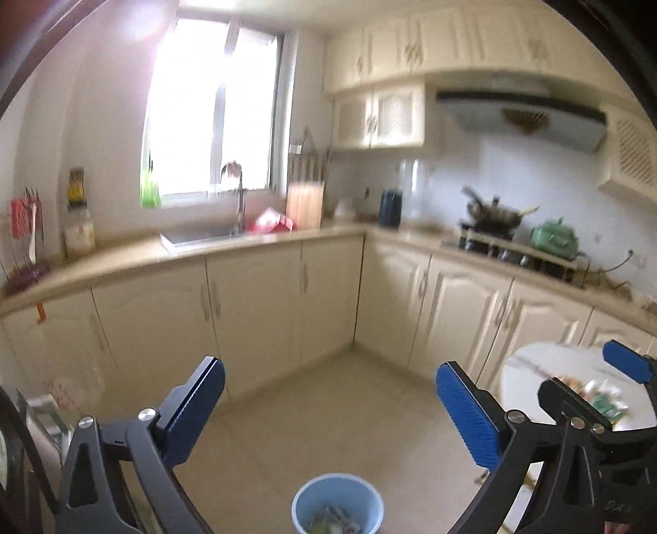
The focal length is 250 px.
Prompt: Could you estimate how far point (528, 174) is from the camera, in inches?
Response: 41 in

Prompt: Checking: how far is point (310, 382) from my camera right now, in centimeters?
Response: 127 cm

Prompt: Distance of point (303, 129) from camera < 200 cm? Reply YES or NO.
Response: YES

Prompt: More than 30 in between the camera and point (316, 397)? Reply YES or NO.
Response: YES

